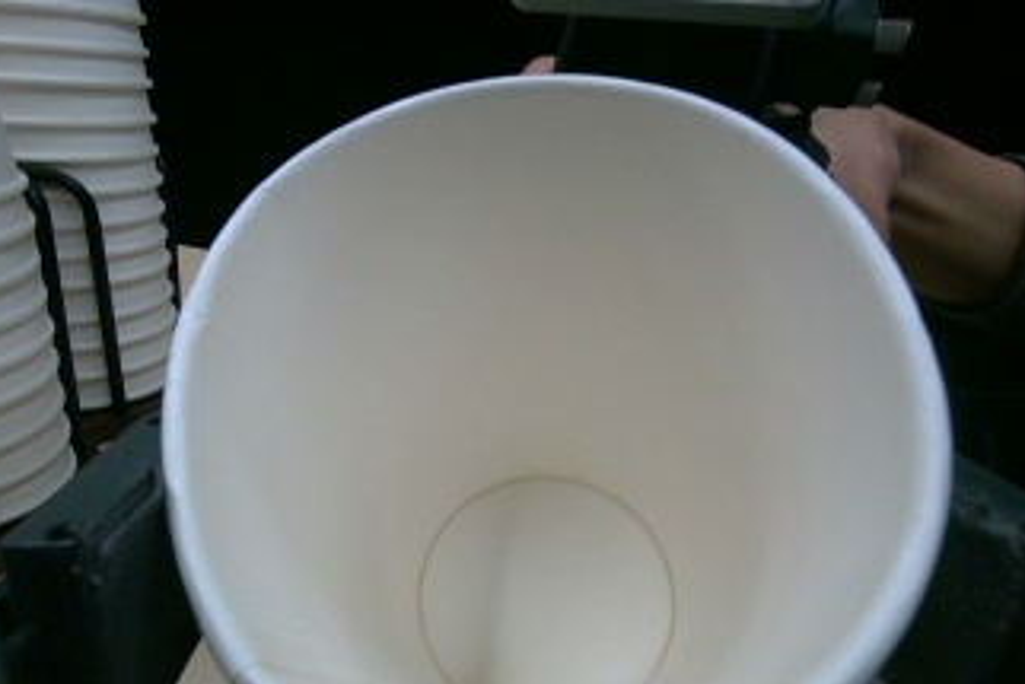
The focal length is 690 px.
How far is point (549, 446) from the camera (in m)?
0.131
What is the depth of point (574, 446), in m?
0.129
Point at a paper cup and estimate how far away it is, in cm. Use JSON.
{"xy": [558, 418], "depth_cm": 12.5}
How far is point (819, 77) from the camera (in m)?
0.164
